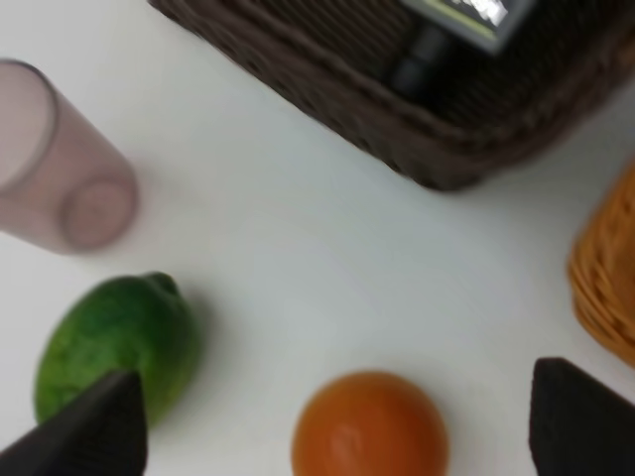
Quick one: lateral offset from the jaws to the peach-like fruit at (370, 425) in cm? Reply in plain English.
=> Just about 1.7 centimetres to the right.
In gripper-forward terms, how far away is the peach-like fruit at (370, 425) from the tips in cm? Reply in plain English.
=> It's 9.8 centimetres.
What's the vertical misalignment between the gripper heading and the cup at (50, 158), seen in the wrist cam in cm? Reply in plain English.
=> Should be 0.6 centimetres up.
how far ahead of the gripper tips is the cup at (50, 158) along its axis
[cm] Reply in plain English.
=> 16.3 centimetres ahead.
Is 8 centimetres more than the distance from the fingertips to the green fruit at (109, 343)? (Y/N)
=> N
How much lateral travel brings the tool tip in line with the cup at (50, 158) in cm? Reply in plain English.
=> Close to 12.2 centimetres to the left.
